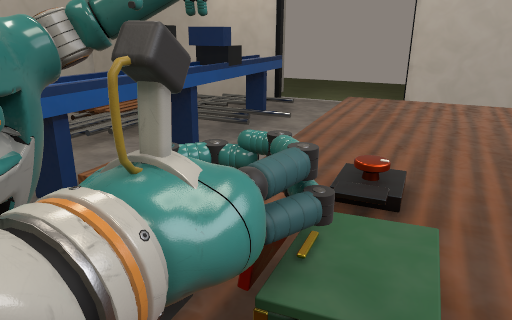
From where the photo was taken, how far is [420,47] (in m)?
5.590

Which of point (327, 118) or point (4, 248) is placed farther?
point (327, 118)

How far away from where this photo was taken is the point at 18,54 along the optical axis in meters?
0.670

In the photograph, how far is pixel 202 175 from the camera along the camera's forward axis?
0.157 metres

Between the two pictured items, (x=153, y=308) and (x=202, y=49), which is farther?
(x=202, y=49)

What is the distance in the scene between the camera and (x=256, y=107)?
18.761 feet

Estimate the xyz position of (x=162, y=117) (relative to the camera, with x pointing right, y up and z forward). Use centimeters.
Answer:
(-3.6, 1.6, 15.1)

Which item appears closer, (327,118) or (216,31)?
(327,118)

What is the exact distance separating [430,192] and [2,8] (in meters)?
7.573

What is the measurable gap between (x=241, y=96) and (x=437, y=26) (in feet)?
10.022

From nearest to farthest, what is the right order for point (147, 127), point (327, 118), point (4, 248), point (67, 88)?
1. point (4, 248)
2. point (147, 127)
3. point (327, 118)
4. point (67, 88)

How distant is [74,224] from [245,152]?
0.151 m

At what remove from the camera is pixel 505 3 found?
5057mm

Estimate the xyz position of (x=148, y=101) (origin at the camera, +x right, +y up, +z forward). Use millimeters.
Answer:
(-41, 22, 150)

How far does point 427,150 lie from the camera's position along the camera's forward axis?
83.7 cm

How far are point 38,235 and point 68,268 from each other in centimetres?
1.6

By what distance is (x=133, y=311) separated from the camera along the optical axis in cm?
11.4

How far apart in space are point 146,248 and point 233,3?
272.68 inches

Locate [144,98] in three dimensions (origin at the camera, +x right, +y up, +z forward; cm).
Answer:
(-4.3, 2.4, 15.0)

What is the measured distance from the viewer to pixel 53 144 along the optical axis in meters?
2.527

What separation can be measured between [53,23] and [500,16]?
19.309 feet

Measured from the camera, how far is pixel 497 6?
5099 millimetres

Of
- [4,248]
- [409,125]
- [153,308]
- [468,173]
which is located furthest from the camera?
[409,125]
